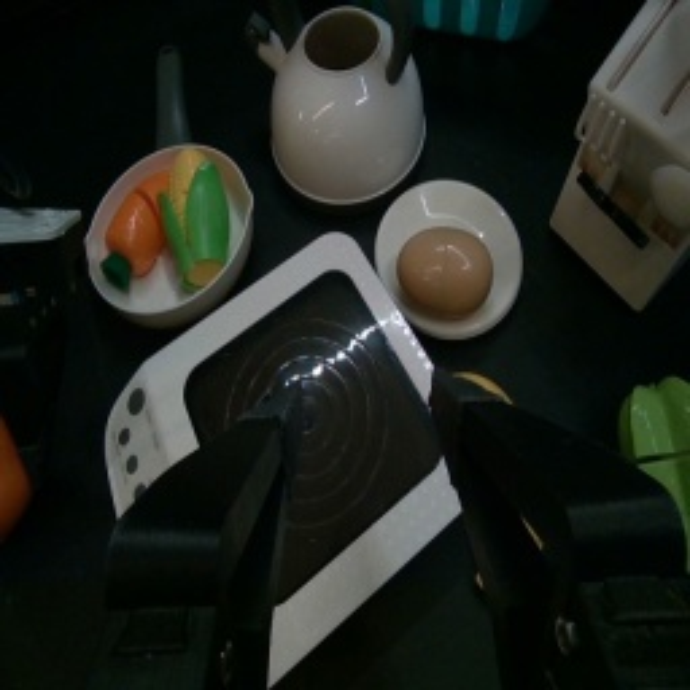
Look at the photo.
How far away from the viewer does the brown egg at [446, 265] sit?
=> 233 mm
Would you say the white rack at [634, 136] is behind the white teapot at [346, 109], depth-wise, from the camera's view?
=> no
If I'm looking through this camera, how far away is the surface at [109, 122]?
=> 344 mm
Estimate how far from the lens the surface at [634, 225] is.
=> 201 mm
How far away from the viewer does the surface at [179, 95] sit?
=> 308 mm
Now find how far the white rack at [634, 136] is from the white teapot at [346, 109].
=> 152 mm
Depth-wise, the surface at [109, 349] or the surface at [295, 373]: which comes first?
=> the surface at [295, 373]
